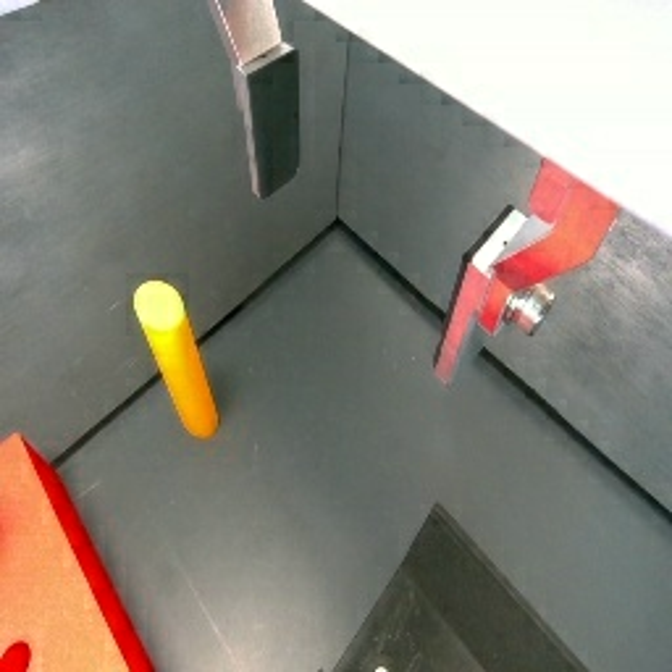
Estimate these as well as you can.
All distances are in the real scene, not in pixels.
1. Quick check: how far is the spot at pixel <137, 468> from the spot at pixel <379, 87>?
Around 0.305 meters.
2. Let me know the depth of the spot at pixel <379, 87>.
Around 0.359 meters.
3. The spot at pixel <143, 145> is how far from the camera?
Around 0.295 meters.
4. What's the range from the camera to the spot at pixel <426, 636>?
Around 0.243 meters.
5. depth of the spot at pixel <326, 463>
Around 0.300 meters.
6. Estimate the true distance between the spot at pixel <143, 145> and the spot at pixel <623, 366>.
Around 0.352 meters.
7. Please report the distance between the lens and the spot at pixel <137, 468>.
Around 0.297 meters.
8. How far does the camera sit from the spot at pixel <22, 261>?
Around 0.258 meters.
